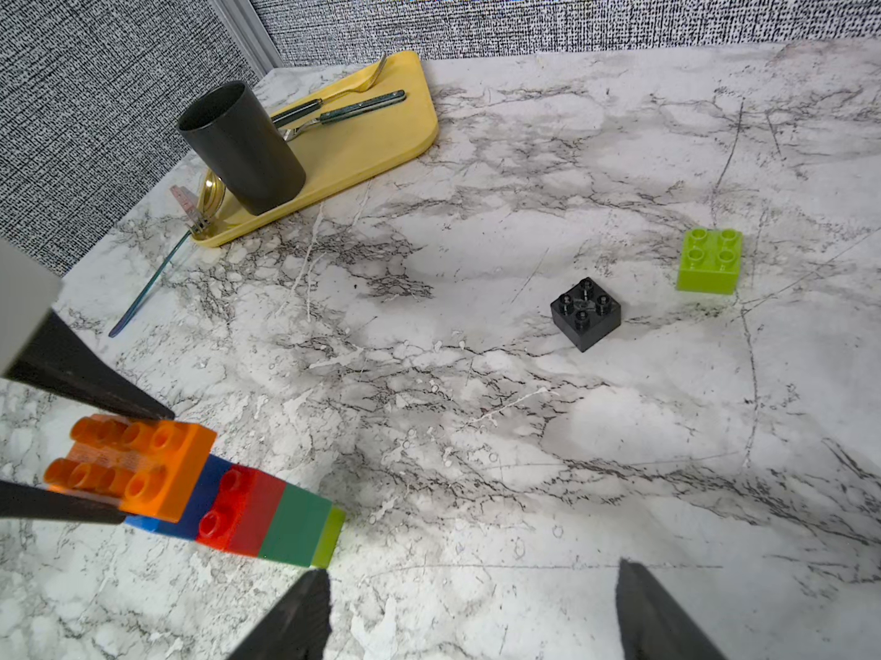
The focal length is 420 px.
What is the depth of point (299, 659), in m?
0.082
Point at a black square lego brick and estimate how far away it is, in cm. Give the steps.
Position in the image: (585, 313)
Edges: (562, 331), (609, 295)
Span in pixels = sqrt((609 - 562)**2 + (331 - 295)**2) = 59 px
True span ~ 3.6 cm
Distance = focal length * true span / span in pixels = 420 * 3.6 / 59 = 25.6 cm
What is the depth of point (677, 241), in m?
0.291
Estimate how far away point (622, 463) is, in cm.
23.0
